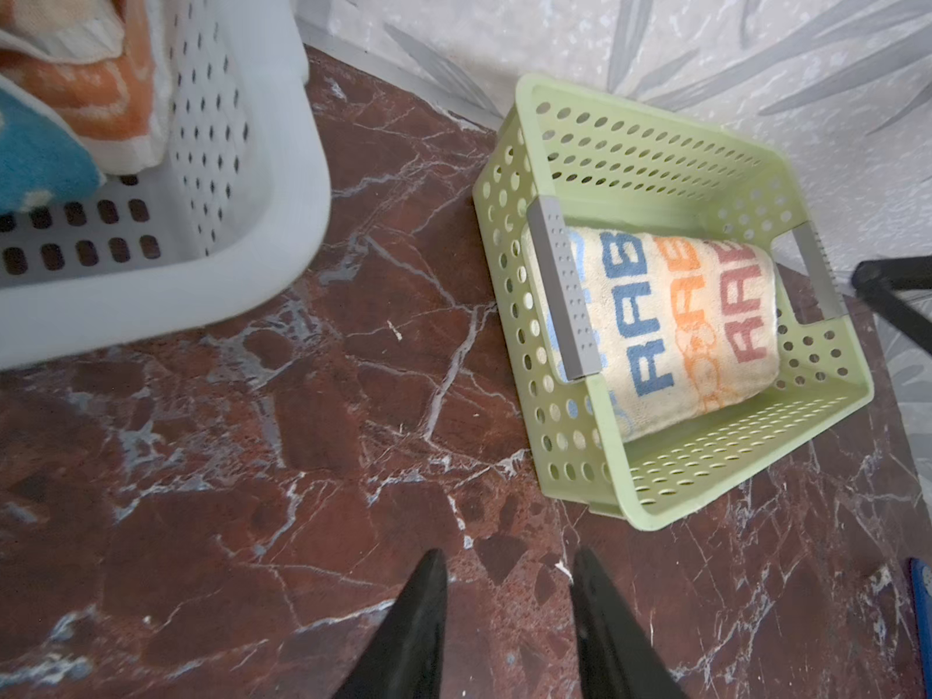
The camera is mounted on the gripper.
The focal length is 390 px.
Of the two upright gridlines in a rule-of-thirds overlay, which one, left or right, is more distant from the white basket located at [114, 285]? Answer in JSON.
Answer: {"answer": "right"}
To slide the green basket located at [646, 170] toward the centre of the photo, which side of it should I push, right or left? Answer in JSON.
Answer: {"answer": "right"}
